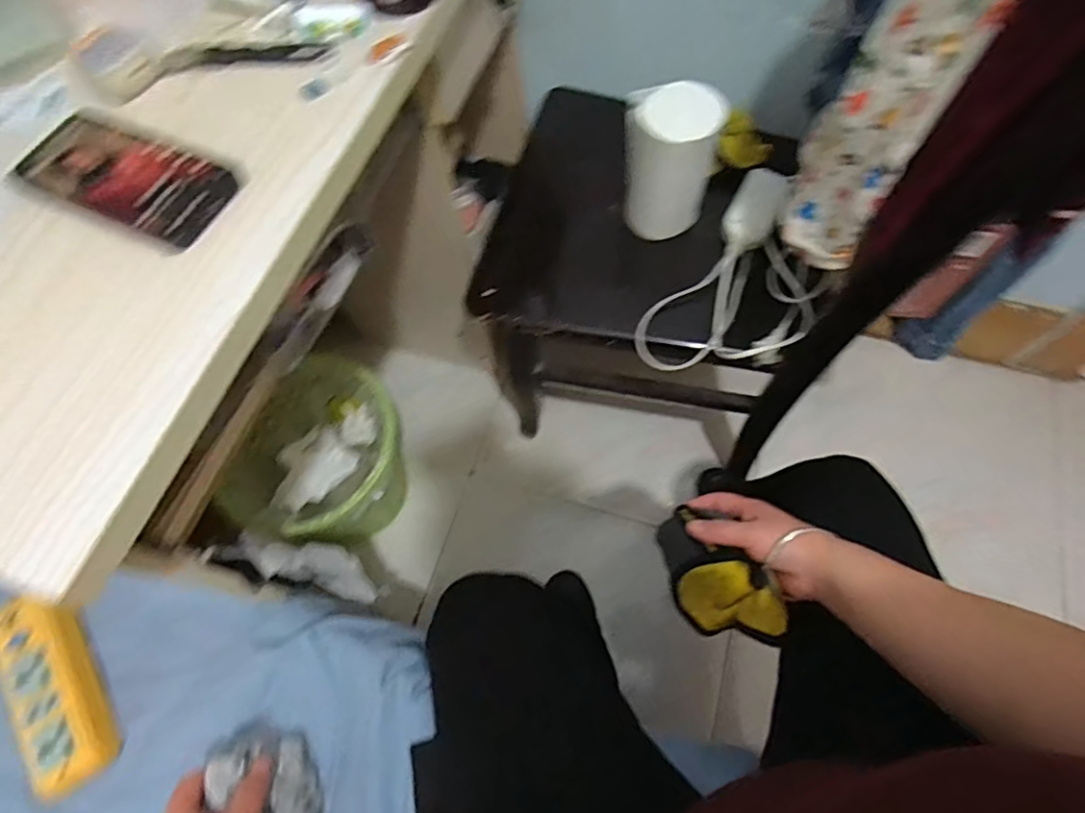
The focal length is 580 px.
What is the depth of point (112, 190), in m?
0.394
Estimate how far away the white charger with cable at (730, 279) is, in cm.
68.4
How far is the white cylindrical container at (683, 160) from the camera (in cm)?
68.3
